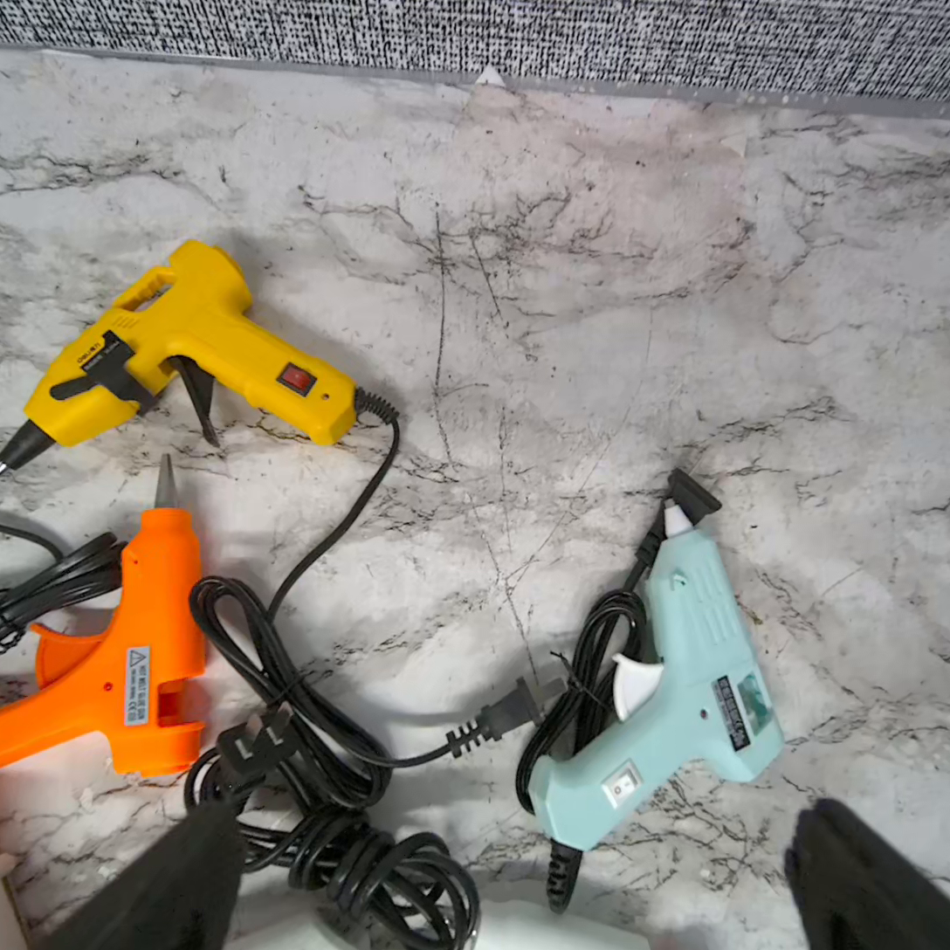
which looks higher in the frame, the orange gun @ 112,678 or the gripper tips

The orange gun @ 112,678 is higher in the frame.

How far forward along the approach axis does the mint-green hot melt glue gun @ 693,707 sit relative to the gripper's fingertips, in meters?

0.122 meters ahead.

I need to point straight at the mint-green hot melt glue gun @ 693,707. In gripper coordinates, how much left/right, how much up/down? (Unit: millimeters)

Shift 71 millimeters to the right and 90 millimeters down.

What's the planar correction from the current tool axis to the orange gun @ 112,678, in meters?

In the gripper's frame, pointing the fingers straight at the orange gun @ 112,678 calls for a shift of 0.167 meters to the left and 0.076 meters down.

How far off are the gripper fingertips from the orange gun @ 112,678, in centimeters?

That's about 21.9 centimeters.

